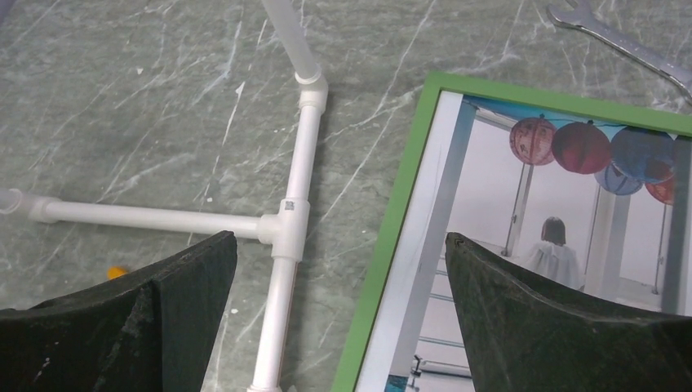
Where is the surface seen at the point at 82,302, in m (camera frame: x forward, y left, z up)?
(0.075, 0.058, -0.023)

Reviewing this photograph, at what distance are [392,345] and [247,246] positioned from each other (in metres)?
0.200

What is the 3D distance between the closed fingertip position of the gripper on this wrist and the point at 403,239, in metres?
0.244

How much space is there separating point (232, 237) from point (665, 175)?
43.9 centimetres

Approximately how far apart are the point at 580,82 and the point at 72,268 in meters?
0.675

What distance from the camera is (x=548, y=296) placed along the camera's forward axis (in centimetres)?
7.9

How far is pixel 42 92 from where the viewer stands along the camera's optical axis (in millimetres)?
554

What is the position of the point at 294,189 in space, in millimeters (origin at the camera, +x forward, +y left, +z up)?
(404, 66, 6)

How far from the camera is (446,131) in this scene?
0.417 meters

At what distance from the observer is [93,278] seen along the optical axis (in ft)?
1.442

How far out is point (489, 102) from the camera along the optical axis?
1.382ft

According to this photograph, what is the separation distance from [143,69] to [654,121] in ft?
2.228

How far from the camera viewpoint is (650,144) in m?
0.380

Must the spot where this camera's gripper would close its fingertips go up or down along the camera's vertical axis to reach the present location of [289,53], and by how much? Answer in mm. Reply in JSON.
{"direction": "up", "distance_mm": 171}

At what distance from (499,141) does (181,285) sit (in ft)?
1.258

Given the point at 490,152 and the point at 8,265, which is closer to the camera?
the point at 490,152

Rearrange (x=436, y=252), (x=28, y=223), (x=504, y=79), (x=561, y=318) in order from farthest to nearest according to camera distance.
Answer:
(x=28, y=223) > (x=504, y=79) > (x=436, y=252) > (x=561, y=318)

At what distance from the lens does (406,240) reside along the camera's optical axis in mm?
383

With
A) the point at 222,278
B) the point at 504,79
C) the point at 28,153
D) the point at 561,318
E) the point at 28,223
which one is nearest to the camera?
the point at 561,318

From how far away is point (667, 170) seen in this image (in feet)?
1.209

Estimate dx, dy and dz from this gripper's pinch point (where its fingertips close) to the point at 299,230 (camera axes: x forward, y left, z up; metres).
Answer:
(0.240, 0.052, -0.021)

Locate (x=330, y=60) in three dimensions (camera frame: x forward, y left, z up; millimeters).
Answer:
(488, 30, 184)

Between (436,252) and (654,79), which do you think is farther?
(654,79)

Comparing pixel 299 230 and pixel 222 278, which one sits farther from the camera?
pixel 299 230

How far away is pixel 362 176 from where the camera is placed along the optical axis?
16.78 inches

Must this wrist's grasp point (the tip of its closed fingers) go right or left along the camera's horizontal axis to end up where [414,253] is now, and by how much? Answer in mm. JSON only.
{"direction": "right", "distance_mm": 72}

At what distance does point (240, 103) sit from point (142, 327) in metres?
0.447
